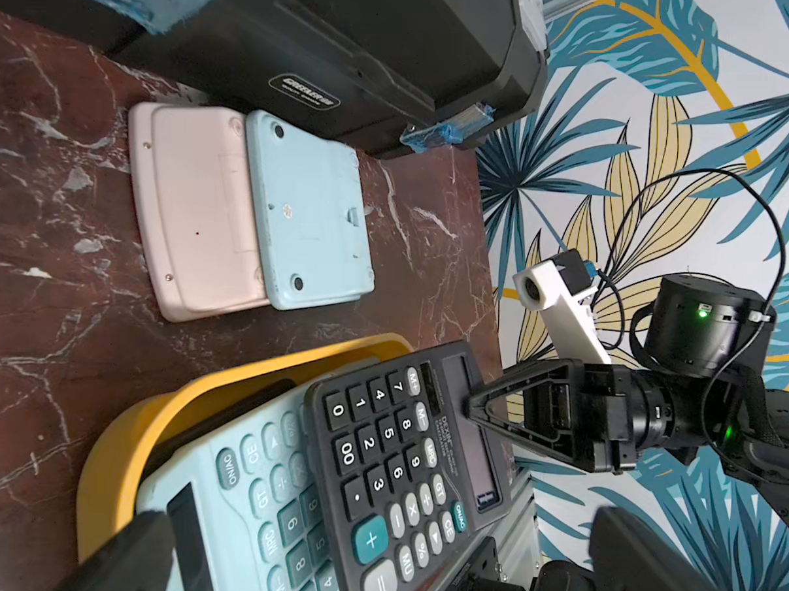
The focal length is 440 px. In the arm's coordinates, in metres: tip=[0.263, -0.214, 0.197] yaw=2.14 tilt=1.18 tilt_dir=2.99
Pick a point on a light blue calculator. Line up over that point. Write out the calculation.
Light blue calculator: pixel (252, 585)
Spot straight below the gripper: (17, 476)
Error right in the picture ≈ 0.082 m
Error up in the picture ≈ -0.049 m
Picture right, in the arm's axes = (cos(yaw), sin(yaw)) = (cos(2.14), sin(2.14)) = (-0.539, 0.842)
Picture up, in the arm's axes = (-sin(yaw), cos(yaw)) = (-0.842, -0.539)
Move = error right × picture right + error up × picture up = 0.082 × (-0.539, 0.842) + (-0.049) × (-0.842, -0.539) = (-0.003, 0.095) m
Target = tip + move = (0.263, -0.214) + (-0.003, 0.095) = (0.260, -0.119) m
Distance to move = √((-0.003)² + 0.095²) = 0.095 m
Lined up before moving (within 0.02 m)? 0.095 ≥ 0.02, so no
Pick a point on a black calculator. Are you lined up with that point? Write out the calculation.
Black calculator: pixel (413, 493)
Spot straight below the gripper: (17, 476)
Error right in the picture ≈ 0.161 m
Error up in the picture ≈ -0.018 m
Picture right, in the arm's axes = (cos(yaw), sin(yaw)) = (cos(2.14), sin(2.14)) = (-0.539, 0.842)
Picture up, in the arm's axes = (-sin(yaw), cos(yaw)) = (-0.842, -0.539)
Move = error right × picture right + error up × picture up = 0.161 × (-0.539, 0.842) + (-0.018) × (-0.842, -0.539) = (-0.072, 0.145) m
Target = tip + move = (0.263, -0.214) + (-0.072, 0.145) = (0.191, -0.069) m
Distance to move = √((-0.072)² + 0.145²) = 0.162 m
Lined up (within 0.02 m)? 0.162 ≥ 0.02, so no
